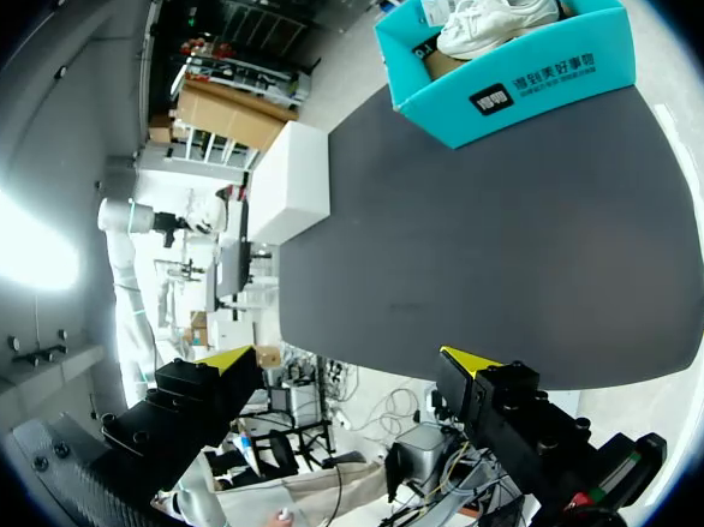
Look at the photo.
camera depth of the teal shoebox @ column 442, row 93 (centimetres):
26.8
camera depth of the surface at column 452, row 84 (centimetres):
24.9
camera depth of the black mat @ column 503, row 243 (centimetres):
33.3
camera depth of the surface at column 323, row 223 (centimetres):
74.4
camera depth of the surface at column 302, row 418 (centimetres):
183.8
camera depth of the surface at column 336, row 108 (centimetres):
226.1
